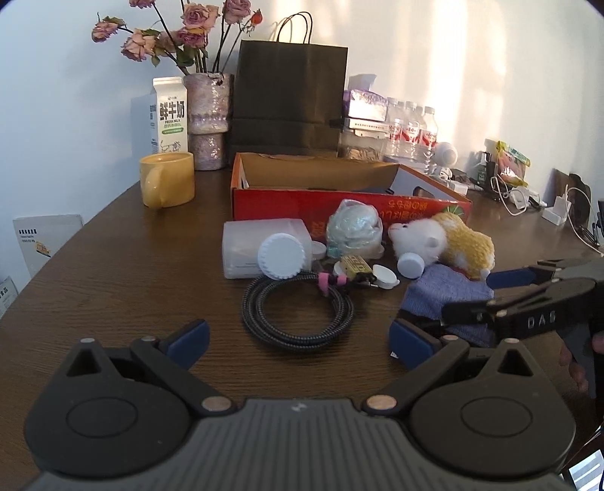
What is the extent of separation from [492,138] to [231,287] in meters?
1.01

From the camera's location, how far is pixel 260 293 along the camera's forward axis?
0.23 m

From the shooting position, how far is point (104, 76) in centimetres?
54.9

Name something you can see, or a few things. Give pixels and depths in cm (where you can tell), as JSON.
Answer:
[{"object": "toppled translucent jar", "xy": [241, 247], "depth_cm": 25.4}, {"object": "wooden table", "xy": [125, 264], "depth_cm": 27.2}, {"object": "coiled black cable", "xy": [298, 306]}]

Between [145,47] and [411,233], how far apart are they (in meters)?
0.59

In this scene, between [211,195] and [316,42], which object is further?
[316,42]

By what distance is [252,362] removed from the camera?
186mm

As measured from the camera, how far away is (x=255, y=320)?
0.681 ft

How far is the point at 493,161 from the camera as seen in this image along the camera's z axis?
79.7cm

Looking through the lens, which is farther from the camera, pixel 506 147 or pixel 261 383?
pixel 506 147

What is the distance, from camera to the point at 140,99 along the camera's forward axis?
610 millimetres

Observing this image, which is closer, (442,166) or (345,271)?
(345,271)

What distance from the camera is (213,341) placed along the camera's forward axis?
200 millimetres

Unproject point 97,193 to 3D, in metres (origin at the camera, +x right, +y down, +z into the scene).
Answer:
(-0.648, -0.185, 0.719)

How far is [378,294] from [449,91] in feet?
2.60

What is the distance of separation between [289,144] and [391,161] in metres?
0.26

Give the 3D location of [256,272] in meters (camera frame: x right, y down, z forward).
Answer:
(-0.040, 0.019, 0.260)

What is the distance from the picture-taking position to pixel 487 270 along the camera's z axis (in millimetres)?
268
